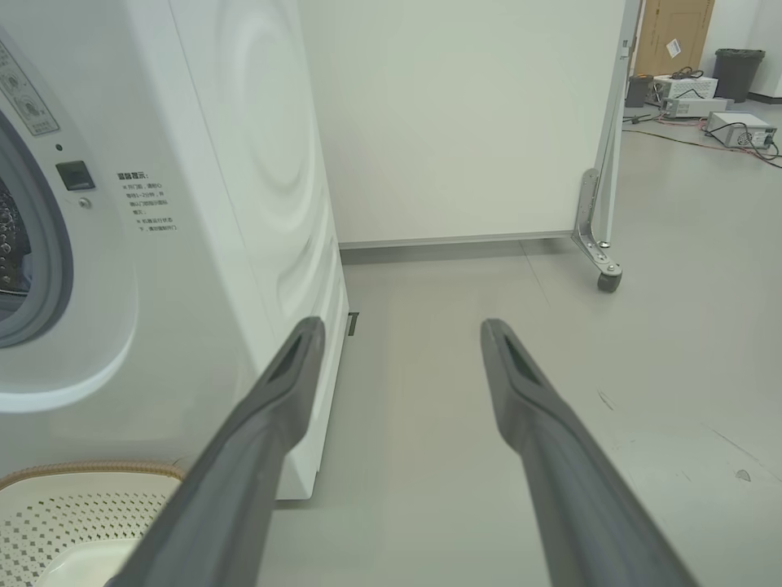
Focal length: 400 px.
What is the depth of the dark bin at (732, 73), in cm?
236.3
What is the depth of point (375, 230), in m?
1.001
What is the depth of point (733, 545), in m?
0.457
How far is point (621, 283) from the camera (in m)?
0.921
